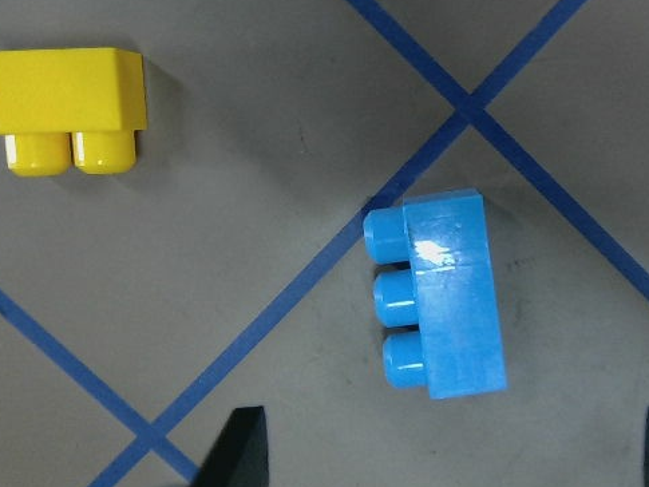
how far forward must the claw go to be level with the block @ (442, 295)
5.1 inches

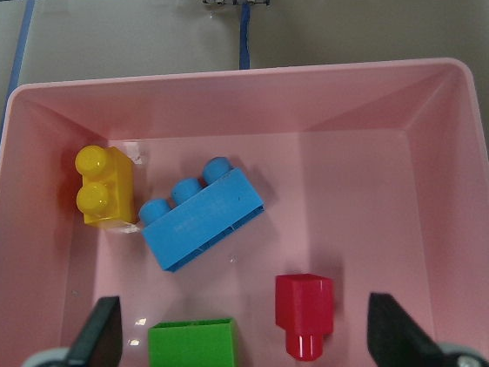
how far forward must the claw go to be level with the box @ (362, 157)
7.8 inches

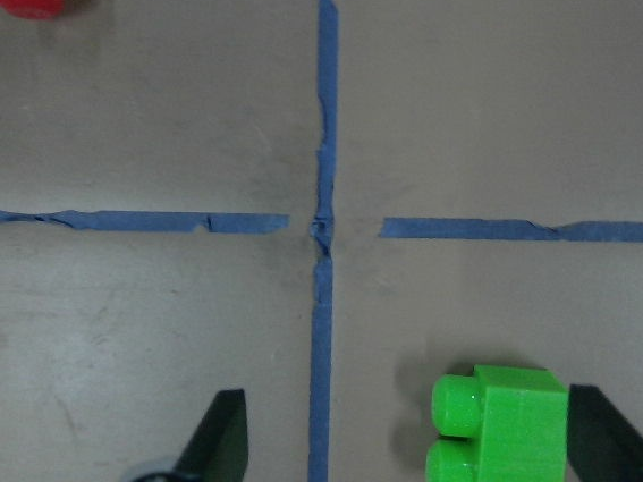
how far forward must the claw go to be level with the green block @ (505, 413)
2.6 inches

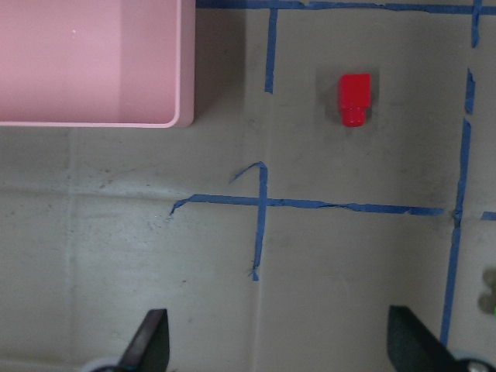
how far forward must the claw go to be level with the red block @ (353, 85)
10.2 inches

